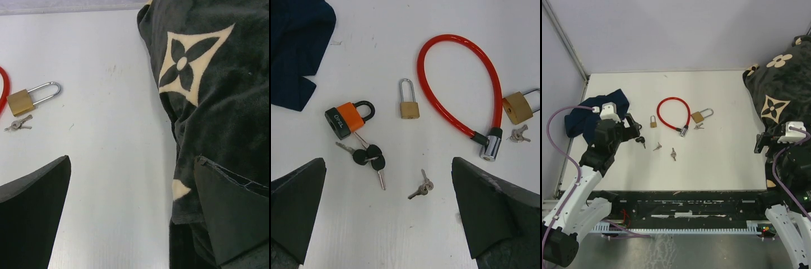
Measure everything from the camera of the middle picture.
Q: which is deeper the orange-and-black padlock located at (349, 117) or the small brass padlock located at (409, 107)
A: the small brass padlock
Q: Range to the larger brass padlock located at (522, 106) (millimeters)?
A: 430 millimeters
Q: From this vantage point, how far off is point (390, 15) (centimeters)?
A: 40.6 centimeters
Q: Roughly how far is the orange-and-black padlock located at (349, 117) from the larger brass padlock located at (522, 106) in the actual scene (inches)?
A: 12.9 inches
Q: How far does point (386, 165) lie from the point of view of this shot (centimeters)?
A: 33.3 centimeters
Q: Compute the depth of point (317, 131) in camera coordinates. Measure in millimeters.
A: 311 millimeters
